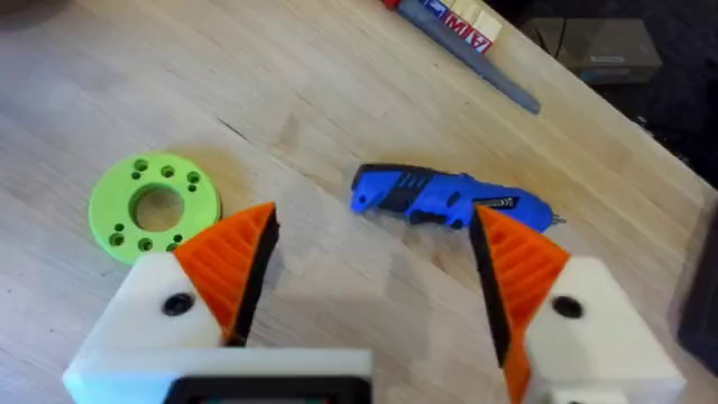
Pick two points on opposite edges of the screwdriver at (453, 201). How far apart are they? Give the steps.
Physical size ≈ 4.9 cm
Edges: (450, 228), (457, 174)
Apparent size = √((457 - 450)² + (228 - 174)²) = 54 px
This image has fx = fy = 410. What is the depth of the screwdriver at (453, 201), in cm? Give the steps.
Distance = focal length · physical size / apparent size = 410 · 4.9 / 54 = 37.2 cm
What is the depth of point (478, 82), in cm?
46.5
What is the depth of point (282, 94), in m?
0.38
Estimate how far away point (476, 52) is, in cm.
46.3
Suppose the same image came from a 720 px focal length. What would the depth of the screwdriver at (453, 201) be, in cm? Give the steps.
Distance = focal length · physical size / apparent size = 720 · 4.9 / 54 = 65.3 cm
